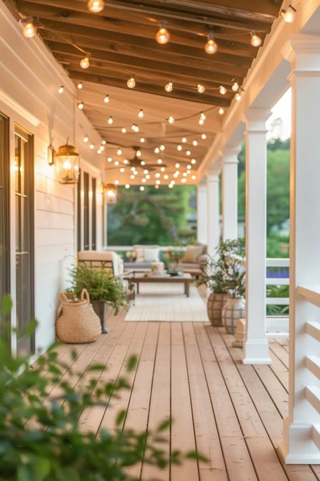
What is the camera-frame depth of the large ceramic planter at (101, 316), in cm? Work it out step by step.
Edge pixels: (95, 300), (106, 333)
True span parallel to the image plane ≈ 41.5 cm
Span in pixels = √((106 − 95)² + (333 − 300)²) = 35 px
Focal length ≈ 610 px
Depth = focal length × true span ÷ span in pixels = 610 × 41.5 ÷ 35 = 723.3 cm
